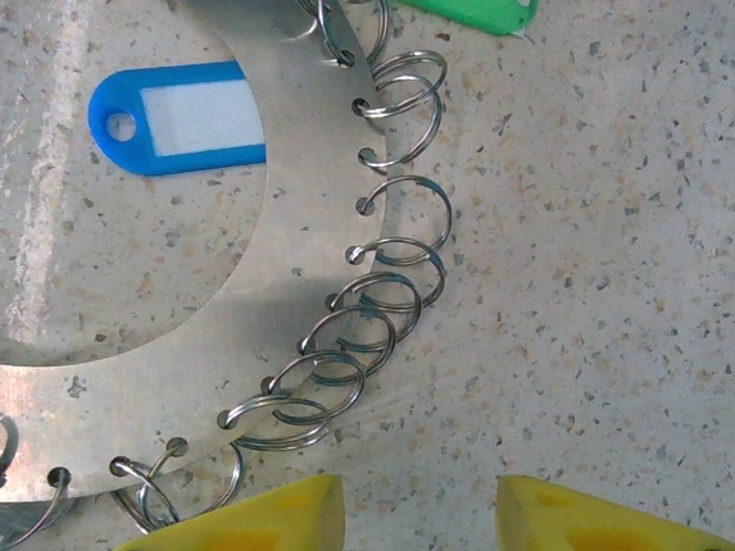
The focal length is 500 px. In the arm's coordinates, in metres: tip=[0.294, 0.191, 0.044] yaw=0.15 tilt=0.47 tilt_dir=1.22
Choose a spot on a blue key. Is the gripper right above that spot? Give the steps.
Blue key: at (180, 122)
Spot straight below the gripper: (386, 443)
Error right in the picture ≈ -0.046 m
Error up in the picture ≈ 0.077 m
Picture right, in the arm's axes = (cos(yaw), sin(yaw)) = (cos(0.15), sin(0.15)) = (0.989, 0.149)
Picture up, in the arm's axes = (-sin(yaw), cos(yaw)) = (-0.149, 0.989)
Move = error right × picture right + error up × picture up = -0.046 × (0.989, 0.149) + 0.077 × (-0.149, 0.989) = (-0.057, 0.069) m
Goal = tip + move = (0.294, 0.191) + (-0.057, 0.069) = (0.237, 0.260) m
Length of the move = √((-0.057)² + 0.069²) = 0.089 m
Lined up (within 0.02 m)? 0.089 ≥ 0.02, so no
